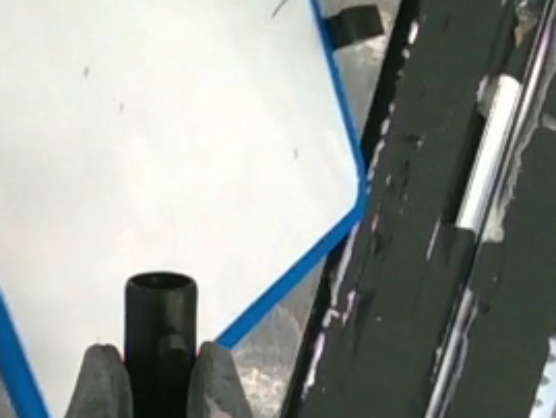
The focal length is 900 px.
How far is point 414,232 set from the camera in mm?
405

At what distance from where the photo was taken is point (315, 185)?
337 millimetres

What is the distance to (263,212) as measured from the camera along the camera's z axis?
30.4cm

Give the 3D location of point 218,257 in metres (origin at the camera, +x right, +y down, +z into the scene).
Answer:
(-0.019, 0.015, 0.277)

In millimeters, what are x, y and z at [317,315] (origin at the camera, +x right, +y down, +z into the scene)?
(16, 47, 393)

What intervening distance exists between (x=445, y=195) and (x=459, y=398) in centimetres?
9.3

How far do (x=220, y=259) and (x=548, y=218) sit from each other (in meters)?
0.203

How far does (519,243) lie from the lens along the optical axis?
42.0cm

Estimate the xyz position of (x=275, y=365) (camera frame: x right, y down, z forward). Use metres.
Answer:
(-0.002, 0.068, 0.389)

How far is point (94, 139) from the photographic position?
233mm

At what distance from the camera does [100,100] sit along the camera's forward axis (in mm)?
236

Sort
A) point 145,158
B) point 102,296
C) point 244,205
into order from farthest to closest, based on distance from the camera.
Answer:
point 244,205 → point 145,158 → point 102,296

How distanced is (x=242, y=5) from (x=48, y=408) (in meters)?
0.163

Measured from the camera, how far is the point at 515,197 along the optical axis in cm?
41.7

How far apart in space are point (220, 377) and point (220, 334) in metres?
0.140

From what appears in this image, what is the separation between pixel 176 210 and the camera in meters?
0.263

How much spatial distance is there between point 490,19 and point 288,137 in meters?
0.134

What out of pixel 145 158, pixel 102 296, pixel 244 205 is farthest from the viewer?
pixel 244 205

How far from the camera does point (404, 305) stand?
1.332 feet

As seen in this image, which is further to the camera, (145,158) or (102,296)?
(145,158)

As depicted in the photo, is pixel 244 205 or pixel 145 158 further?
pixel 244 205

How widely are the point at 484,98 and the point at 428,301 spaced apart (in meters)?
0.093
